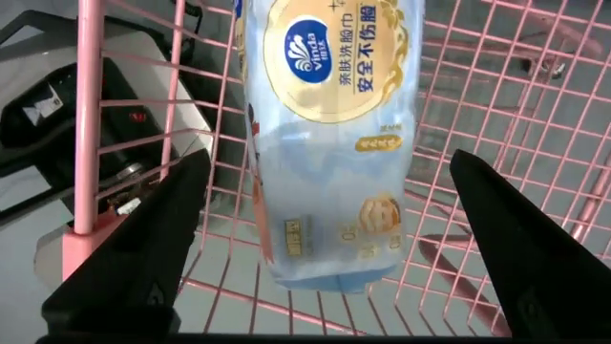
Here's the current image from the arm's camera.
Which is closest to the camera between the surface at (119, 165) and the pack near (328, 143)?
pack near (328, 143)

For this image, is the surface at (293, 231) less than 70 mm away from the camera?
No

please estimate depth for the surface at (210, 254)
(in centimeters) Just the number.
89.9

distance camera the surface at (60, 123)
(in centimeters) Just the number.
72.5

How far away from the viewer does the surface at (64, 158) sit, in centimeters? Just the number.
73.0

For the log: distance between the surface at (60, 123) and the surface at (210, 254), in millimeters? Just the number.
491

